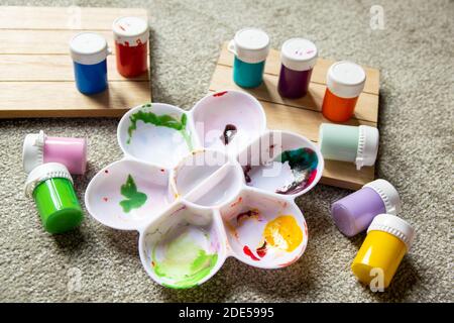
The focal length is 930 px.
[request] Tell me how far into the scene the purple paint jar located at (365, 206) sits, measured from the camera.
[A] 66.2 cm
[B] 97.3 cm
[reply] [A] 66.2 cm
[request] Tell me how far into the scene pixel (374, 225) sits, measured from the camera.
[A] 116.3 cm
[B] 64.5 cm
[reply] [B] 64.5 cm
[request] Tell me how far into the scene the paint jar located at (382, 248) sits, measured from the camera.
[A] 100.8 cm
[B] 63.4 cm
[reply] [B] 63.4 cm
